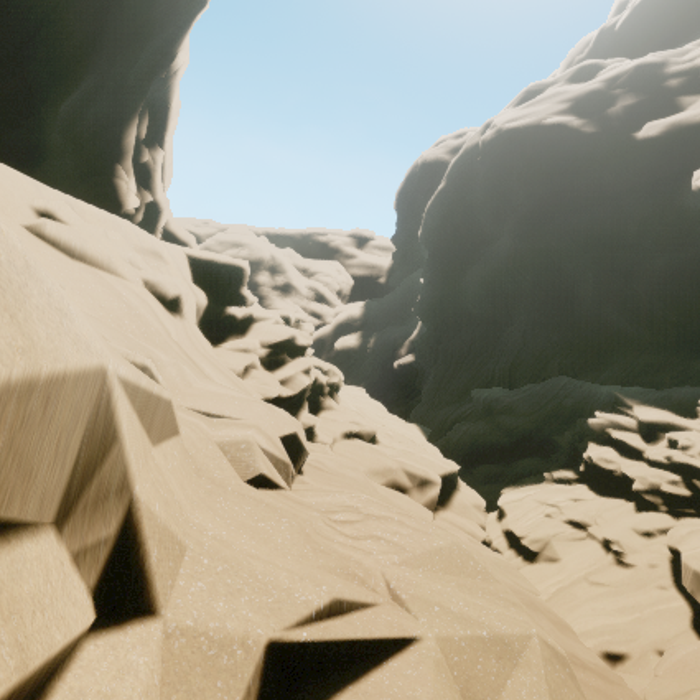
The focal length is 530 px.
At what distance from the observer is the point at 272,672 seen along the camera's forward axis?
1.97 meters

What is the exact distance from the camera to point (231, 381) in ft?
27.1

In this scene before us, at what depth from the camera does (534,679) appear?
284cm

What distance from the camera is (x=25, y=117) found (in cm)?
1656

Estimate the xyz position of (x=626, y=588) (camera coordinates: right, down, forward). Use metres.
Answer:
(7.26, 6.14, 13.96)

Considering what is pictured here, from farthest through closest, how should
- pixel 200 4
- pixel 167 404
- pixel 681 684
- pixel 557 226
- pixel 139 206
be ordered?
1. pixel 557 226
2. pixel 139 206
3. pixel 200 4
4. pixel 681 684
5. pixel 167 404

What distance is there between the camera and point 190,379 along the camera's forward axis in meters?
5.05

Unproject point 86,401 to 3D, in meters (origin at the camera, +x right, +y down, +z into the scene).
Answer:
(-0.63, 0.11, 1.34)

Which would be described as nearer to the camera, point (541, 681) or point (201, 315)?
point (541, 681)

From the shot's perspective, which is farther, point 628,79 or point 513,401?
point 628,79

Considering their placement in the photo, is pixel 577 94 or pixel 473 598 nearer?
pixel 473 598

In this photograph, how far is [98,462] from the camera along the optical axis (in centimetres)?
150

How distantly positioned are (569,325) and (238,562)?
3536 cm

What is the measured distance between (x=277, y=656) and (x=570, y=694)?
6.24 feet

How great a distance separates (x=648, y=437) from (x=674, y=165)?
1991 cm

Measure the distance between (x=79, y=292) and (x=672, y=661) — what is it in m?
11.9

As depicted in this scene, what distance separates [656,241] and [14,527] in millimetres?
33207

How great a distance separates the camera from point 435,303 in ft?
176

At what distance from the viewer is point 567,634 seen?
25.2 feet

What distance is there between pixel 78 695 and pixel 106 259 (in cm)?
594

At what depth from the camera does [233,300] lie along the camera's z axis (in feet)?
38.3

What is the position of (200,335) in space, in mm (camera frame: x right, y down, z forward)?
(-2542, -310, 9321)

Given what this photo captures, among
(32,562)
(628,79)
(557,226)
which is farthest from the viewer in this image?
(628,79)
